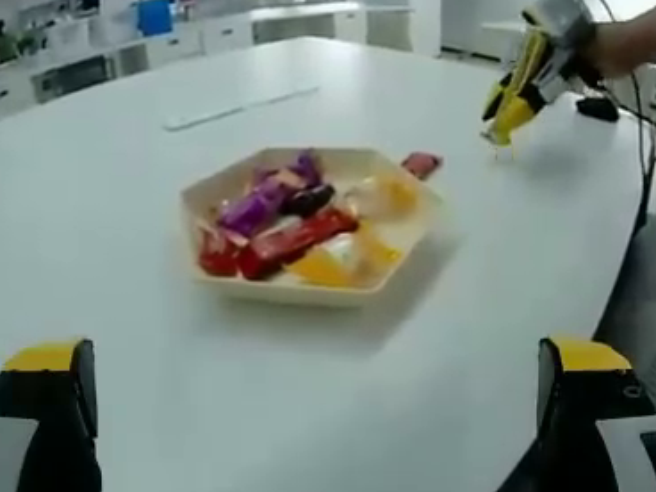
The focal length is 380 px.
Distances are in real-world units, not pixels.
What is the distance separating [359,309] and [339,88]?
545mm

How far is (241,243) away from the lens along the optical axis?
28.8cm

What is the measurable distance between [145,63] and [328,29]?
68.37 inches

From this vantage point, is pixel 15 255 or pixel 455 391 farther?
pixel 15 255

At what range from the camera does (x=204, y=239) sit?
0.917ft

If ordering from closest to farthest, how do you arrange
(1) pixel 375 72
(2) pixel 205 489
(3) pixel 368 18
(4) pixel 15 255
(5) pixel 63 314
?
(2) pixel 205 489 → (5) pixel 63 314 → (4) pixel 15 255 → (1) pixel 375 72 → (3) pixel 368 18

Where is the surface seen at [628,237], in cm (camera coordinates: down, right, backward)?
(0.7, 30.0, -29.0)

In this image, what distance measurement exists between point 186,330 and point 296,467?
0.120 m

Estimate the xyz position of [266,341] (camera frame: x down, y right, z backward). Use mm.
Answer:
(62, -39, -235)

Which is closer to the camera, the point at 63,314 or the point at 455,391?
the point at 455,391

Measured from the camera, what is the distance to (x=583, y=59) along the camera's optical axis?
0.309 meters

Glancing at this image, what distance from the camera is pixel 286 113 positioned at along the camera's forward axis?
0.568 m

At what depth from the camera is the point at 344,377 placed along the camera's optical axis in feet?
0.701

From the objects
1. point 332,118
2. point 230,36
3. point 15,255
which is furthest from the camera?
point 230,36

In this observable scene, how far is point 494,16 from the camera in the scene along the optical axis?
372.8 centimetres

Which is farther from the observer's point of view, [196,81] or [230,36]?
[230,36]

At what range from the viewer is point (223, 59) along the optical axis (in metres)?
0.974

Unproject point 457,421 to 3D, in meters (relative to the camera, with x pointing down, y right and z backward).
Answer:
(0.100, 0.071, -0.185)

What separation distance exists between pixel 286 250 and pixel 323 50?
92.0 centimetres

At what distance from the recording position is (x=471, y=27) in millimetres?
4025

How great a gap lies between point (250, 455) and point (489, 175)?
363 mm

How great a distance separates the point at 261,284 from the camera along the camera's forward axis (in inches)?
9.29

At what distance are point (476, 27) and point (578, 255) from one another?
4909 mm
